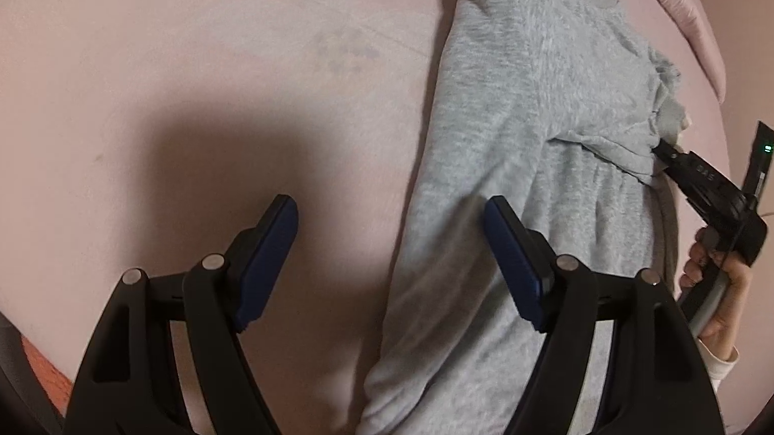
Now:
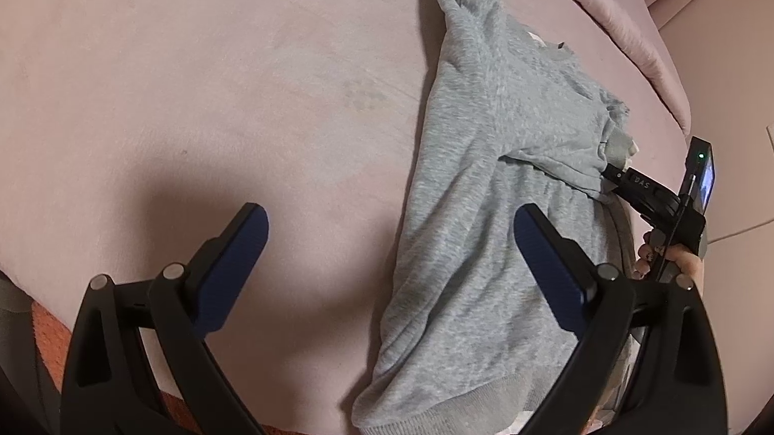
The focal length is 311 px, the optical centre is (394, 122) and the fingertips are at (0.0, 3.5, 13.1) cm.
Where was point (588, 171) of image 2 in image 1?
[642, 151]
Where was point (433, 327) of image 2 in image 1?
[444, 381]
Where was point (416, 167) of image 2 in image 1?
[422, 159]
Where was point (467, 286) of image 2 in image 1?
[491, 326]
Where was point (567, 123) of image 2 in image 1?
[621, 89]
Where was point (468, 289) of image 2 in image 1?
[491, 329]
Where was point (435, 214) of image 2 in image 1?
[447, 239]
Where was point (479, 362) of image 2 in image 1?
[493, 409]
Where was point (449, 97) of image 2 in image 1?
[472, 52]
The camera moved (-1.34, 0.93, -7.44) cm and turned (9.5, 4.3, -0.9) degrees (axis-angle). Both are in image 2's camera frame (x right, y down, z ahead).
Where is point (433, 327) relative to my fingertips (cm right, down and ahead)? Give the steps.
In image 1: (444, 381)
Lens distortion: too large to triangulate
Depth ~ 14.8 cm
Right of the camera ~ 2.2 cm
Down from the camera ~ 11.7 cm
From the fingertips = (right, down, depth) - fingertips = (2.2, 11.7, 14.8) - (0.0, 3.5, 13.1) = (2.2, 8.2, 1.7) cm
Between the fingers? no
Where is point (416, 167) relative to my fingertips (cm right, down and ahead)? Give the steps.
In image 1: (422, 159)
Lens distortion: small
Without the rotation = (422, 159) rotated by (-9.5, -4.3, 0.9) degrees = (398, 213)
Shift in y = 213 - 167 = 46 px
Pixels from centre = 213 - 122 = 91 px
Depth = (focal length * move down - pixels from centre * move ahead) / shift = (311 * 0.93 - 91 * (-7.44)) / 46 = (289.23 - (-677.04)) / 46 = 966.27 / 46 = 21.0 cm
Right of the camera = (x - centre x) * depth / focal length = (416 - 394) * 21.0 / 311 = 1.5 cm
Down from the camera = (y - centre y) * depth / focal length = (167 - 122) * 21.0 / 311 = 3.0 cm
From the fingertips = (right, down, depth) - fingertips = (1.5, 3.0, 21.0) - (0.0, 3.5, 13.1) = (1.5, -0.5, 7.9) cm
Between the fingers? no
